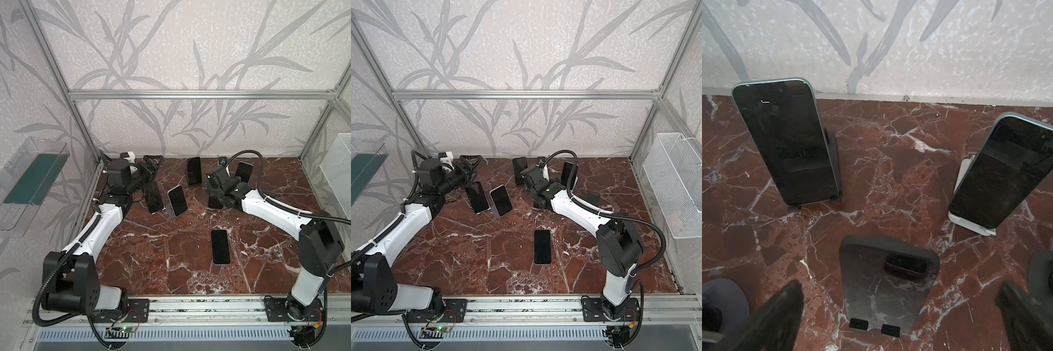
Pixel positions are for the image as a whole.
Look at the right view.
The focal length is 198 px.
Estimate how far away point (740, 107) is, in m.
0.190
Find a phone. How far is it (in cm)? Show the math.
Location: (1005, 175)
Endpoints: (977, 154), (1035, 187)
Size in the image = sqrt((1035 - 977)^2 + (187 - 154)^2) = 67 px
True size ≈ 7.2 cm
Depth = focal length * true size / size in the image = 198 * 7.2 / 67 = 21.3 cm
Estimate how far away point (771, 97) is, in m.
0.191
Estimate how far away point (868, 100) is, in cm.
41.1
